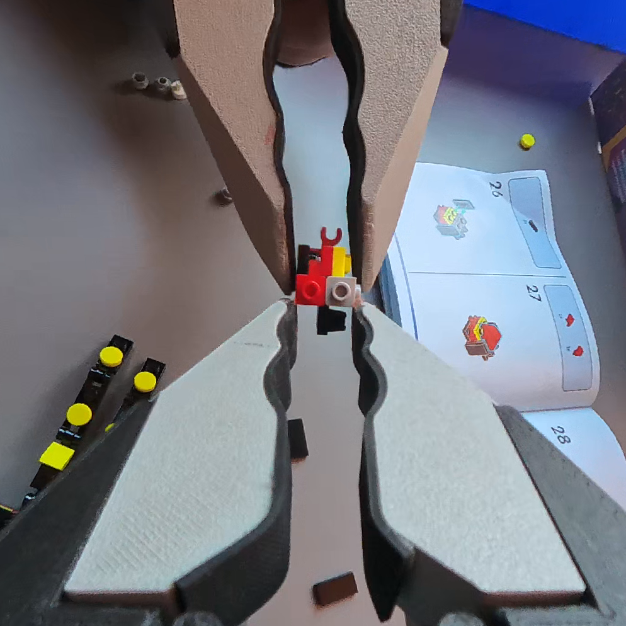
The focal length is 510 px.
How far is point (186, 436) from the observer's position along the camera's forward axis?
8.6 cm

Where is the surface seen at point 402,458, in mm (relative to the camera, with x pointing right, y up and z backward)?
(15, -24, -81)

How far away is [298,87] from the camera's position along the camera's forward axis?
0.928 feet

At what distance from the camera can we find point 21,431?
188mm

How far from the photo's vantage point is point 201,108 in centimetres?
13.2

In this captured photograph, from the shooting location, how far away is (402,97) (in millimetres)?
132

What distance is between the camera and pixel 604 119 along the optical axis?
320 mm

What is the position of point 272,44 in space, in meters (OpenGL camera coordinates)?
(-0.010, 0.067, -0.135)

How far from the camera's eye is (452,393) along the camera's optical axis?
0.097m

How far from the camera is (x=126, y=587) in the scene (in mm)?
62

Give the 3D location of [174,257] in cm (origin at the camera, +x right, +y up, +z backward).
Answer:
(-6.1, 2.3, -22.9)

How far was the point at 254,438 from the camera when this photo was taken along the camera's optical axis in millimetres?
86

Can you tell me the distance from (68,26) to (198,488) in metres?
0.268
